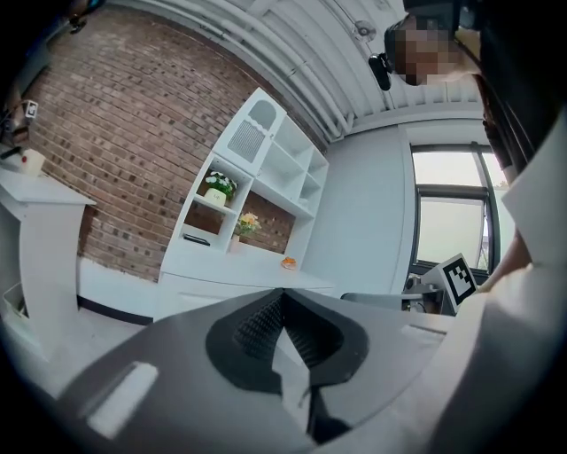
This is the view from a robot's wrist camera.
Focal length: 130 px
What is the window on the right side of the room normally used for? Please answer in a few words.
Letting in light and air
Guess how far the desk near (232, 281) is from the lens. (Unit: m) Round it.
0.41 m.
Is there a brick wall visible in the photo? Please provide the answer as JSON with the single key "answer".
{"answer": "yes"}
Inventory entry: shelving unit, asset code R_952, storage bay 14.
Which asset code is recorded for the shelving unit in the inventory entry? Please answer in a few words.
R_952
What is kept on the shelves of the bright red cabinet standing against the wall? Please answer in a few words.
The cabinet is white, not red; it holds potted flowers.
